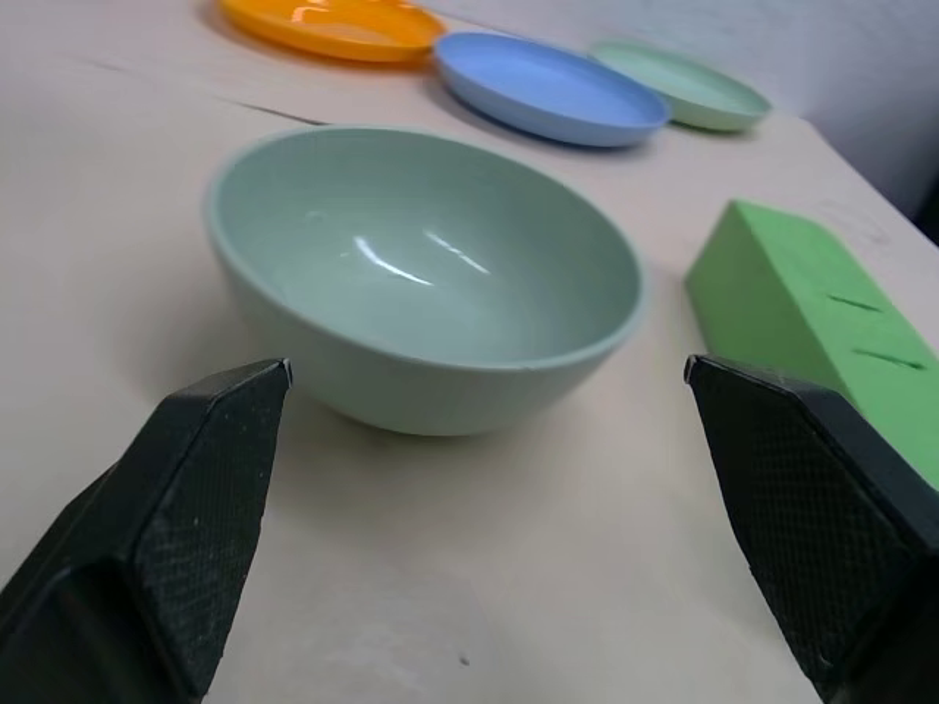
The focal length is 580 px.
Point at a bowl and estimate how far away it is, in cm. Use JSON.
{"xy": [426, 279], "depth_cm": 23.5}
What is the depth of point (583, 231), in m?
0.213
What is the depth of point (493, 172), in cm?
22.6
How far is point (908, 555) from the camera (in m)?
0.056
